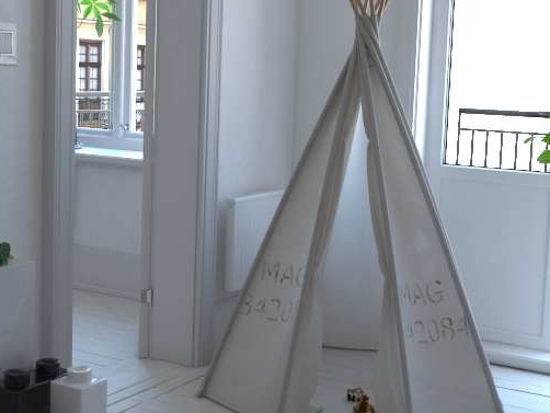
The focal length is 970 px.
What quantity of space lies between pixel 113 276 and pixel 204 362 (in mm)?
1330

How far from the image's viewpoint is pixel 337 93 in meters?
3.67

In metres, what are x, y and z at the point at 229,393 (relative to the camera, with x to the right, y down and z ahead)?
(-0.17, 0.69, 3.59)

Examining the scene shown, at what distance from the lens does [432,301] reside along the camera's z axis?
3.52 metres

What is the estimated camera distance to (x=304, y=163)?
3.67m

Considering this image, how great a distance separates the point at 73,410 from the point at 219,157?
1519 mm

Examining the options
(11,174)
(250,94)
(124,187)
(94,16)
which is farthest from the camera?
(94,16)

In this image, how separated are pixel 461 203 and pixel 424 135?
35cm

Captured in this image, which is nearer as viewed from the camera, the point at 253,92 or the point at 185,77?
the point at 185,77

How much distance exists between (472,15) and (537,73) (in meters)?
0.39

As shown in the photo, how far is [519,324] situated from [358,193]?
981mm

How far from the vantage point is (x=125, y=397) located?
11.8ft

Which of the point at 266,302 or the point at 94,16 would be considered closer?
the point at 266,302

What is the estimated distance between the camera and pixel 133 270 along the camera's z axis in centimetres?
513

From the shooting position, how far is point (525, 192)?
418cm

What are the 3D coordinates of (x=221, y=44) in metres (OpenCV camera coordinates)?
(-0.21, -0.65, 3.89)

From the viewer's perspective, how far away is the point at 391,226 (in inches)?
137

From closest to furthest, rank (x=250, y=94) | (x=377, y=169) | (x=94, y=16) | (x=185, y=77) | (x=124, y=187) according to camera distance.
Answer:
(x=377, y=169)
(x=185, y=77)
(x=250, y=94)
(x=124, y=187)
(x=94, y=16)

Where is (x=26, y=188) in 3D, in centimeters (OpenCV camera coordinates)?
(-79, -6, 311)

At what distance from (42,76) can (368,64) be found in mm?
1220

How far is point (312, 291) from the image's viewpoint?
3.42 metres

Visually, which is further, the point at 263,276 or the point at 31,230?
the point at 263,276

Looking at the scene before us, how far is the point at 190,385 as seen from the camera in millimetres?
3781
